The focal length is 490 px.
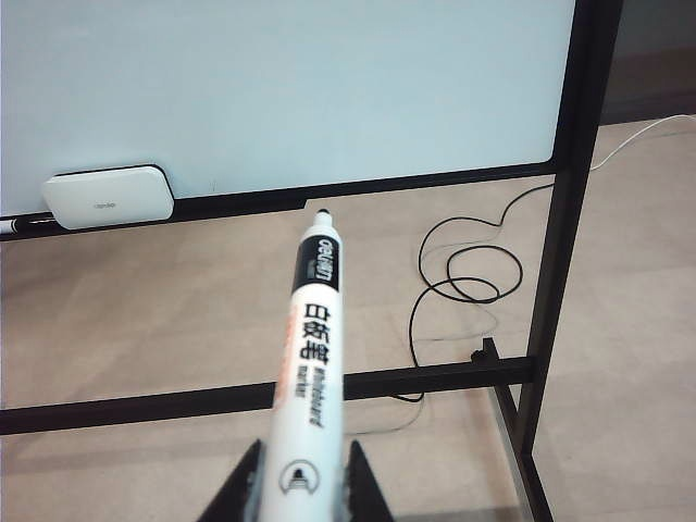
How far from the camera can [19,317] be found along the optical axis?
60.30 inches

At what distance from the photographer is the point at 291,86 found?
1.594 ft

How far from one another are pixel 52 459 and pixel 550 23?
4.152 feet

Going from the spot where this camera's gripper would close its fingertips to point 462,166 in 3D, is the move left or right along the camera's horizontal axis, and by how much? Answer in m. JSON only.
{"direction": "right", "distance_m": 0.128}

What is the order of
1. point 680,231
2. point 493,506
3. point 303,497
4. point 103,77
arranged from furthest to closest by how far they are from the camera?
point 680,231 → point 493,506 → point 103,77 → point 303,497

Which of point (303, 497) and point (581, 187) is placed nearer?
point (303, 497)

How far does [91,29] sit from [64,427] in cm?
62.6

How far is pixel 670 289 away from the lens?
1.296m

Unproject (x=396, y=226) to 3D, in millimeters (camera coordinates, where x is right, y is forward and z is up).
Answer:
(143, 1673, 111)

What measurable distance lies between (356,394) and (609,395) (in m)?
0.631

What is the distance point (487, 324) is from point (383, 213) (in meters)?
0.626

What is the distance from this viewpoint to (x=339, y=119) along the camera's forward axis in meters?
0.507

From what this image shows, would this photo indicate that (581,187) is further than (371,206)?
No

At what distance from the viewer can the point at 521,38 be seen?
1.524ft

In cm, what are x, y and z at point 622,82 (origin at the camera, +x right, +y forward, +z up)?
(105.9, 196.2, 70.0)

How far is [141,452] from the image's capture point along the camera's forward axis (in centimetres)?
109.8

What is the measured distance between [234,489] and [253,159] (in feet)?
1.578

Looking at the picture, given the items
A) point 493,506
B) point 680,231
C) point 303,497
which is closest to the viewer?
point 303,497

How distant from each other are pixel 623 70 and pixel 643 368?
1337 mm

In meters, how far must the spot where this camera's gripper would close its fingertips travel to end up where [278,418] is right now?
0.009

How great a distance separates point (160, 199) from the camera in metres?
0.532

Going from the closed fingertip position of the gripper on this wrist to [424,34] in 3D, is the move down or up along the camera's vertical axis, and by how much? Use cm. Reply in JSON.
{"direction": "up", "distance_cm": 24.6}

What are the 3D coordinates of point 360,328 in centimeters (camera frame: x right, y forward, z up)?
(1.7, 131.6, -18.6)

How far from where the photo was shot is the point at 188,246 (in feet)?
5.686

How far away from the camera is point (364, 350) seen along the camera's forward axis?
1.254m

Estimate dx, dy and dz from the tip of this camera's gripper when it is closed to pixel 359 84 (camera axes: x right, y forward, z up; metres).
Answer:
(0.014, 0.391, 0.209)

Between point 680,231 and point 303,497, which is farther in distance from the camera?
point 680,231
